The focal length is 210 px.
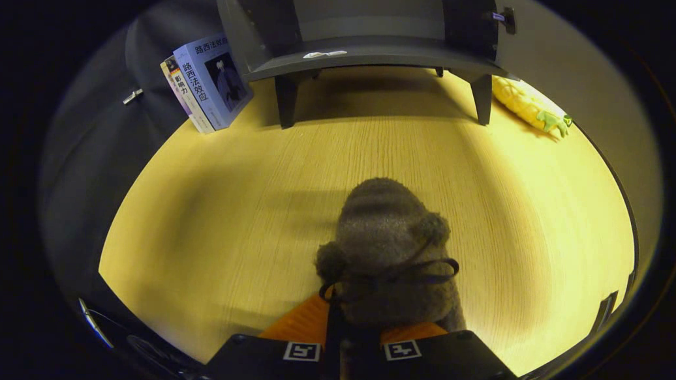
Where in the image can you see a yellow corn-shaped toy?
[530, 107]

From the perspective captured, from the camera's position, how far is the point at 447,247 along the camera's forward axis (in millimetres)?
83

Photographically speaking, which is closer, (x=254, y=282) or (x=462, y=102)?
(x=254, y=282)

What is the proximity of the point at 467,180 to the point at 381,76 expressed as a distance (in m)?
0.175

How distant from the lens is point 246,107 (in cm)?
20.6

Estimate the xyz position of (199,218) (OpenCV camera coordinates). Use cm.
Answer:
(-9.1, 2.0, 11.8)

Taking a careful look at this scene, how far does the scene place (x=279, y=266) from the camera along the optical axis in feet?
0.301

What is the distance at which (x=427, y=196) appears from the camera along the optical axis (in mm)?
101

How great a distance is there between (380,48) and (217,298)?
192 mm

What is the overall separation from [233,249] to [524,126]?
243 mm

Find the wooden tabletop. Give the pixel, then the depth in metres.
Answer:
[223,218], 0.115 metres

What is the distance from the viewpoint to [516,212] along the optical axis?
84 mm

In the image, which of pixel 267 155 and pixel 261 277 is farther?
pixel 267 155

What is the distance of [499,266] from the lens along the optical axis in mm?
71

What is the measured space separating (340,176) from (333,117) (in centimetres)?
7.0

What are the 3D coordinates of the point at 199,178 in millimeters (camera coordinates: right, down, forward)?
(-109, -11, 142)

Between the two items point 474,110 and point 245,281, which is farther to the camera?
point 474,110

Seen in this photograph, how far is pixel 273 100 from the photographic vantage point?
0.202m

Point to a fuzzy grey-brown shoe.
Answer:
(386, 244)

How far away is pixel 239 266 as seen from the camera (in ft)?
0.310

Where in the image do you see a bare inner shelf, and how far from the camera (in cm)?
(373, 55), 9.4 cm

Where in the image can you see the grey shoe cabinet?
[360,22]
